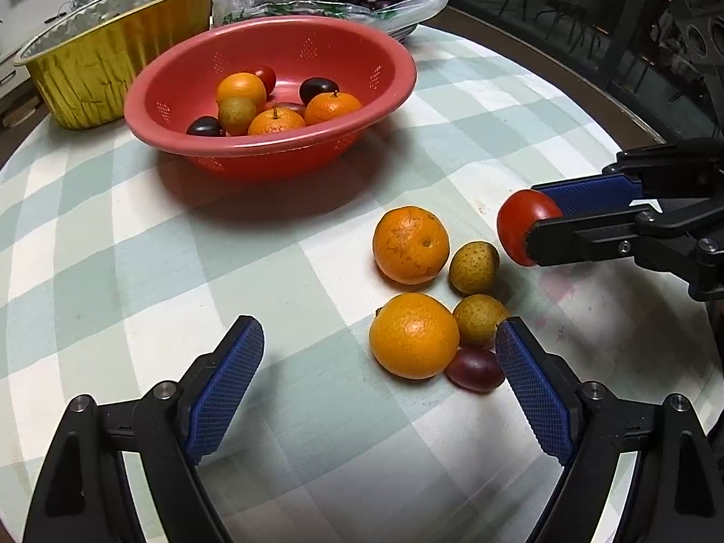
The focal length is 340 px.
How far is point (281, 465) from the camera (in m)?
0.107
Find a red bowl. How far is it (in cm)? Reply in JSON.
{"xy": [369, 65], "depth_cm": 23.6}
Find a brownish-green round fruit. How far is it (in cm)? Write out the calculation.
Pixel: (474, 263)
Opposite edges: (451, 261), (496, 274)
Size in the image = √((496 − 451)² + (274 − 261)²) = 47 px
Actual size ≈ 2.3 cm
Depth = focal length × actual size ÷ size in the image = 340 × 2.3 ÷ 47 = 16.6 cm
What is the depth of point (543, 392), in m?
0.075
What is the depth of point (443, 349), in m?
0.120
